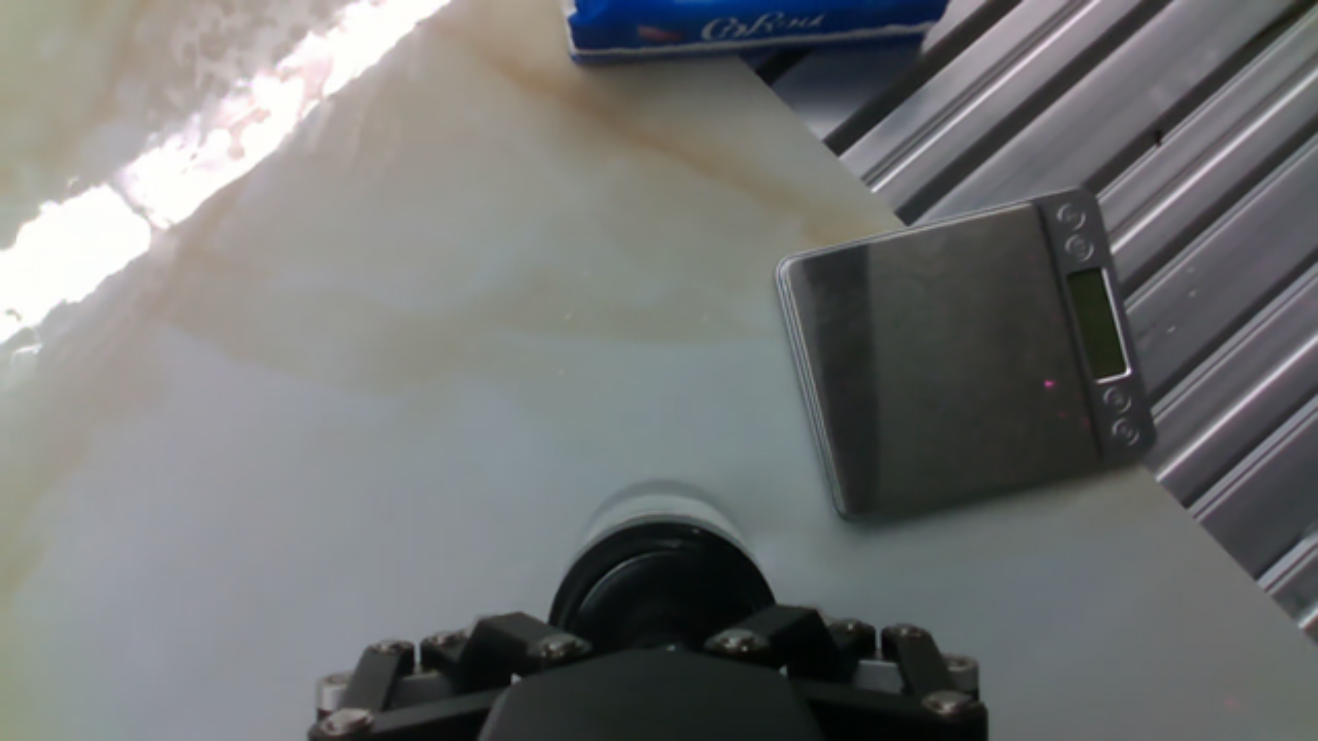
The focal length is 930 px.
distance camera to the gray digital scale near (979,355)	14 in
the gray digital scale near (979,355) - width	5 in
